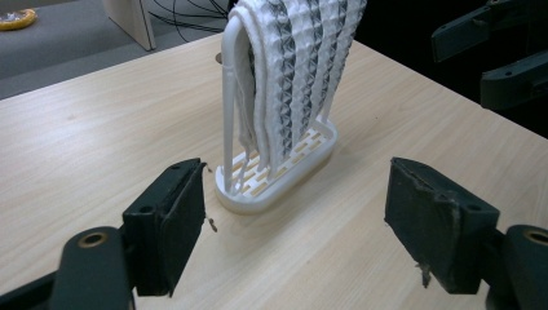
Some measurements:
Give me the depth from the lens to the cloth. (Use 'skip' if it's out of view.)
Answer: About 7.0 inches.
